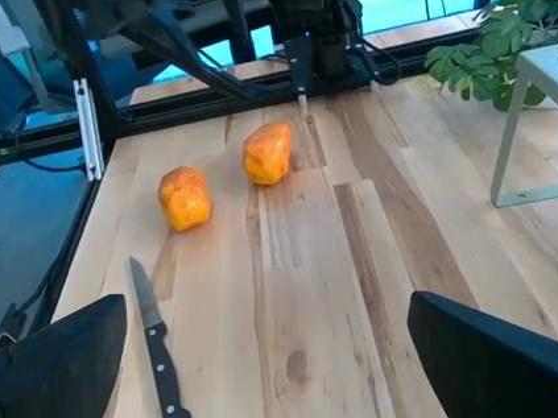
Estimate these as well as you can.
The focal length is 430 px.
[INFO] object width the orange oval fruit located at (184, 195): 53 mm.
